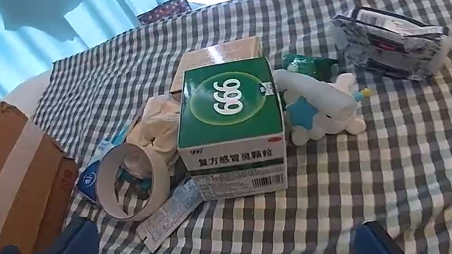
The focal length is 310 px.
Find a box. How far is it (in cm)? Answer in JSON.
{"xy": [232, 140], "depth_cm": 21.0}
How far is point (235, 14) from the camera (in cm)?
43.2
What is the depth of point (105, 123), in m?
0.434
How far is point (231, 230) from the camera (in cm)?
26.1
